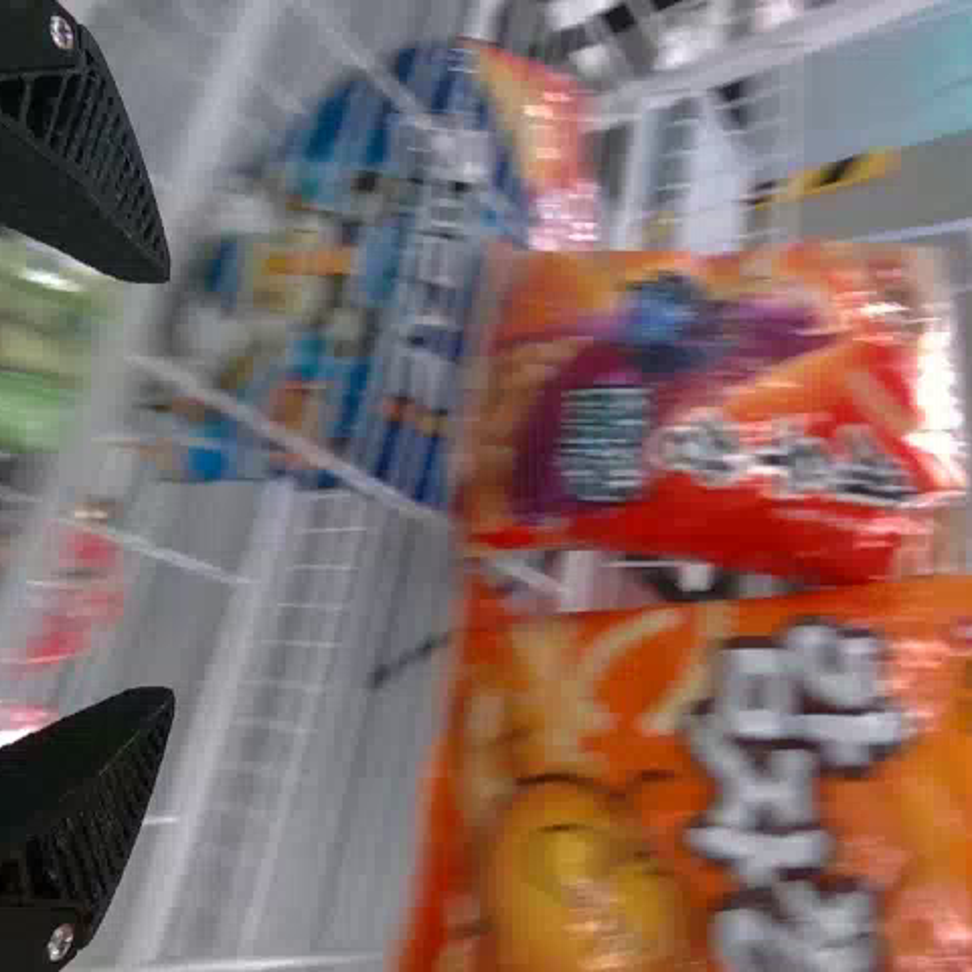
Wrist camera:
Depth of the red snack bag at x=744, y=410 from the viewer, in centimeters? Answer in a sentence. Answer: The depth of the red snack bag at x=744, y=410 is 30.5 centimeters.
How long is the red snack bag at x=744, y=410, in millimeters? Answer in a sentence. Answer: The estimated length of the red snack bag at x=744, y=410 is 196 millimeters.
